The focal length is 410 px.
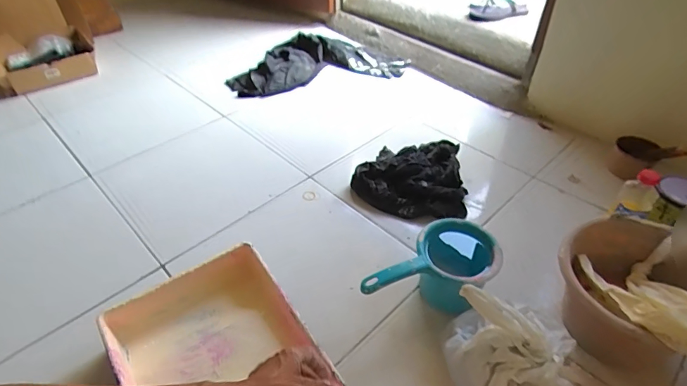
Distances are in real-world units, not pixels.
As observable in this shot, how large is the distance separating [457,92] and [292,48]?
23.38 inches

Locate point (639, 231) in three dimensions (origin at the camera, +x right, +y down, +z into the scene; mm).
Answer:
(506, 66, 705)

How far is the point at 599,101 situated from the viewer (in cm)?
125.0

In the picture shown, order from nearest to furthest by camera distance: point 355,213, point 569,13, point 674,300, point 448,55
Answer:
1. point 674,300
2. point 355,213
3. point 569,13
4. point 448,55

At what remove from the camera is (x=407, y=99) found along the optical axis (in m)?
1.549

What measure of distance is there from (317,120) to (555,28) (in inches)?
32.75

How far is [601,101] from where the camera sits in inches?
49.17

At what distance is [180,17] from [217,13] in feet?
0.600

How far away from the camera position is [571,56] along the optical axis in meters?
1.188

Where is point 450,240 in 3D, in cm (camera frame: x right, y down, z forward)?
(19.7, 8.7, 75.6)

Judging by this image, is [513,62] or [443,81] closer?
[513,62]

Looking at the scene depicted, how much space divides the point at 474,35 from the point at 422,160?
0.721 metres

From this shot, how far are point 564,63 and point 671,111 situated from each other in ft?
1.083

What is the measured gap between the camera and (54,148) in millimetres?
1121

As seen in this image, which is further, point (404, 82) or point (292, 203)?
point (404, 82)

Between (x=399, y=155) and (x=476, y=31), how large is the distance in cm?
74.4

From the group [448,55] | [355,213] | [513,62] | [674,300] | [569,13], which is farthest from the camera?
[448,55]

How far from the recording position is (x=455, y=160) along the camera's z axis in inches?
42.23

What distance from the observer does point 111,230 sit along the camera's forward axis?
1.002 meters

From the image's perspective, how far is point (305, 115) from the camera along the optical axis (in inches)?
60.59

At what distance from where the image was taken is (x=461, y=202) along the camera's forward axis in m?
0.954

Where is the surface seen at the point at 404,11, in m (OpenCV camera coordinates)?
(0.254, -0.755, 1.718)

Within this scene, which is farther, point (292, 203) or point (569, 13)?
point (569, 13)
